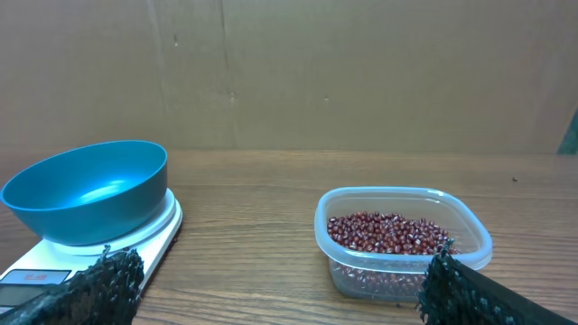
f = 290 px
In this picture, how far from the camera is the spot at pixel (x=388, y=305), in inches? 11.2
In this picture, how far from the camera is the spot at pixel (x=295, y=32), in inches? 21.0
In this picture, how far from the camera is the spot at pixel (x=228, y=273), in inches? 13.0
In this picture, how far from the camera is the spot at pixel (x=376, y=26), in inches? 20.5
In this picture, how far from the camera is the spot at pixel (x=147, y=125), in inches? 25.2
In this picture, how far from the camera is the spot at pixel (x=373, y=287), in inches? 10.5
